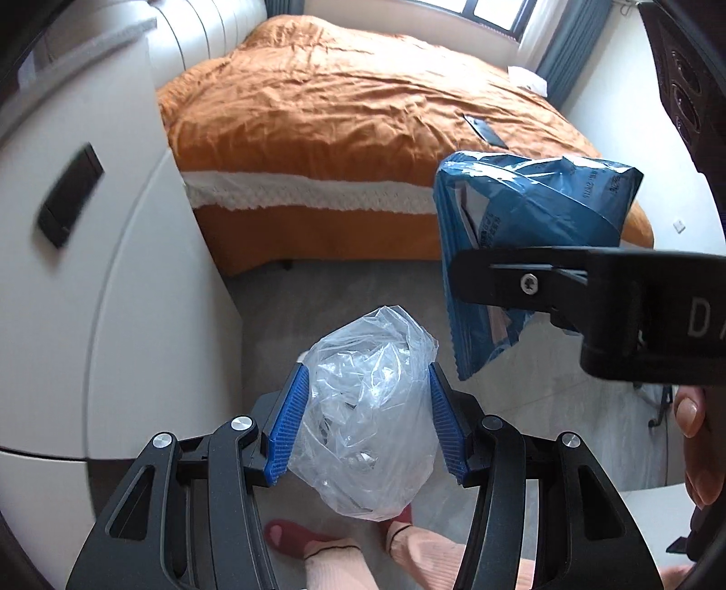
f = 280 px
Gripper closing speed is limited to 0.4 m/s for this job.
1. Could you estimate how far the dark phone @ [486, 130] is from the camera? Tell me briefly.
About 0.61 m from the camera.
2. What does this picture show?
A gripper holds a crumpled clear bag in a bedroom, with a blue packet held in another gripper at the right and a bed with an orange cover behind.
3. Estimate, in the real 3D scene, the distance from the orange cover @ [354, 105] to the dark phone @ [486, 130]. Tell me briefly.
~0.37 m
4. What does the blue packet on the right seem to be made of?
It seems to be made of thin, shiny plastic film.
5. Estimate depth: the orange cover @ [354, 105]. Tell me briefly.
It's roughly 0.51 m from the lens.
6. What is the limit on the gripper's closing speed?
0.4 m/s
